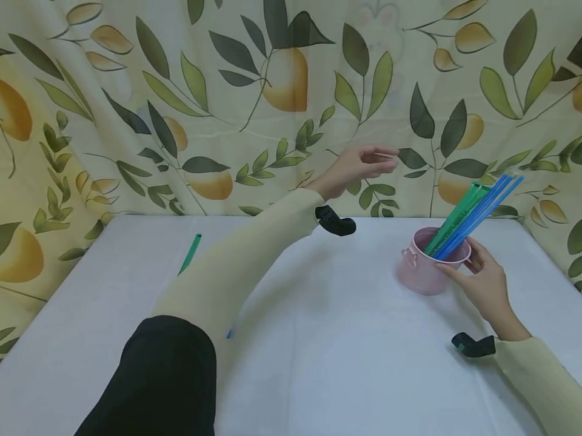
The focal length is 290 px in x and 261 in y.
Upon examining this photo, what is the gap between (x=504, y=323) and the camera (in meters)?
0.397

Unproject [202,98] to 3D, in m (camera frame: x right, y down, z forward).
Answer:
(-0.157, -0.233, 0.512)

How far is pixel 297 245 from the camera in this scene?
637mm

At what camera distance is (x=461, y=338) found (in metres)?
0.439

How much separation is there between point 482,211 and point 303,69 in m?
0.403

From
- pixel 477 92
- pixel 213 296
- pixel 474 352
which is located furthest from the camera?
pixel 477 92

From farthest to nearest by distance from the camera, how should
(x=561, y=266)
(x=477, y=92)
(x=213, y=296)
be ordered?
(x=561, y=266)
(x=477, y=92)
(x=213, y=296)

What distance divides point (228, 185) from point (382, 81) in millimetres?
379

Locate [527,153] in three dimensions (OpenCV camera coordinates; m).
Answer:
(0.473, -0.143, 0.584)

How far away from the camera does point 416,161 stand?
594mm

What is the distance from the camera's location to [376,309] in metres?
0.519

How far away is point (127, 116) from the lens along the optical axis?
0.560m

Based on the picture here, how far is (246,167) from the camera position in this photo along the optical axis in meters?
0.620

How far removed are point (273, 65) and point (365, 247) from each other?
43.3cm

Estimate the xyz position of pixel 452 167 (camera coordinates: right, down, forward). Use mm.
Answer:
(338, -116, 609)

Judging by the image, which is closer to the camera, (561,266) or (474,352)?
(474,352)

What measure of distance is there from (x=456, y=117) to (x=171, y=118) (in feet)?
1.723

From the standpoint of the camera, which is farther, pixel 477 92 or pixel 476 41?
pixel 477 92

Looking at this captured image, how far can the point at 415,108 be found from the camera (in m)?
0.511

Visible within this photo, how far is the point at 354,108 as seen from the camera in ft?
1.703

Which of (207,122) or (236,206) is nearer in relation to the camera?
(207,122)

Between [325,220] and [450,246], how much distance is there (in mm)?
266

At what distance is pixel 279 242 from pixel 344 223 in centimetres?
10.4
